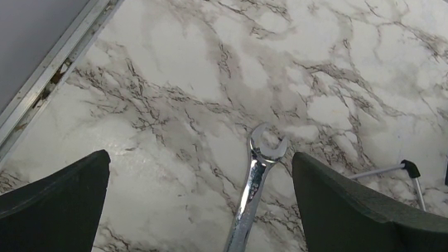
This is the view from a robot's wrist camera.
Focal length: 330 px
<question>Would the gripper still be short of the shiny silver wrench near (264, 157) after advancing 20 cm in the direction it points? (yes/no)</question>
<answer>No.</answer>
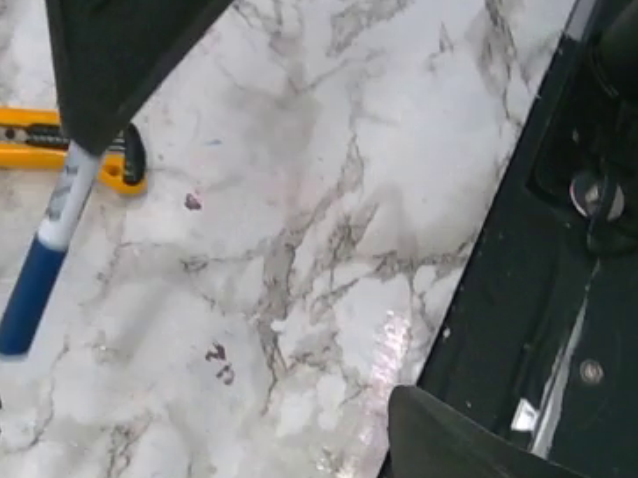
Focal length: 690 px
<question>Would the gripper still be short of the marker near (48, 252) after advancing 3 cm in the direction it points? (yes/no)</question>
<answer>Yes.</answer>
